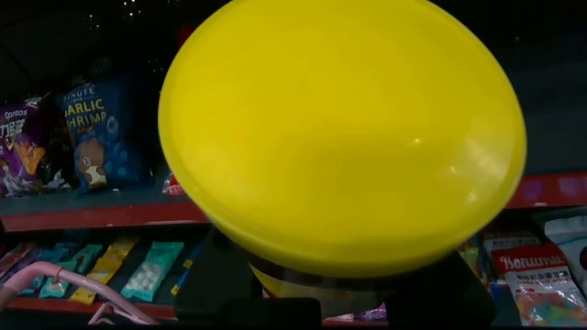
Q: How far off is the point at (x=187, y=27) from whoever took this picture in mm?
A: 631
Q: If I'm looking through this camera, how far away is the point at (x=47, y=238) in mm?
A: 1179
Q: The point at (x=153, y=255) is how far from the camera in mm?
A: 949
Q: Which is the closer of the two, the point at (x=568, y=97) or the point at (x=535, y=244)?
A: point at (x=568, y=97)
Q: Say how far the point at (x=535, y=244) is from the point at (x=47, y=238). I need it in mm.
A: 1623
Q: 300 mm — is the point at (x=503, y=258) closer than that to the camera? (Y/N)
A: N
